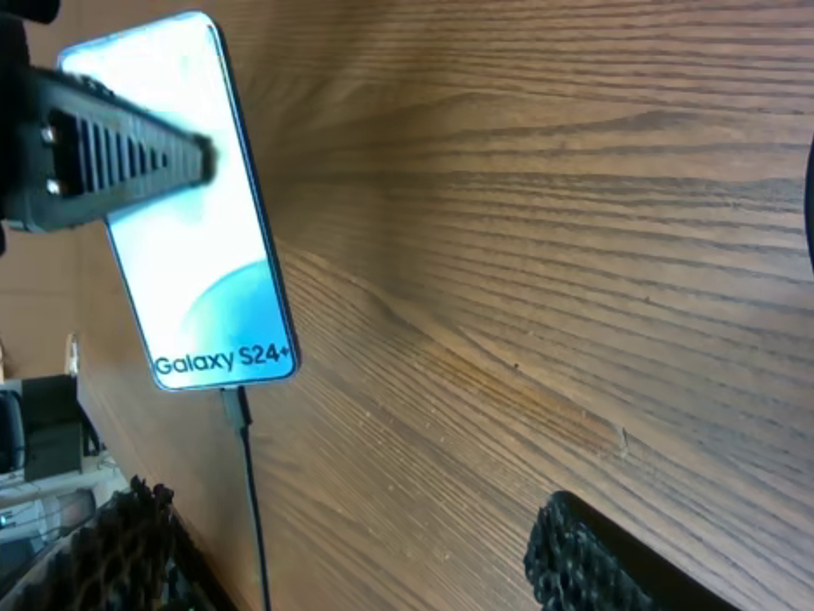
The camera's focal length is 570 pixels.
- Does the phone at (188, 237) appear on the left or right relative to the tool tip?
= left
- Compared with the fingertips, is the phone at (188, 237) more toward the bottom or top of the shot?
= top
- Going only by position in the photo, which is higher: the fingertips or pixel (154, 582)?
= the fingertips
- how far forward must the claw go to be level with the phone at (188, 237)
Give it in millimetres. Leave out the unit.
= 167
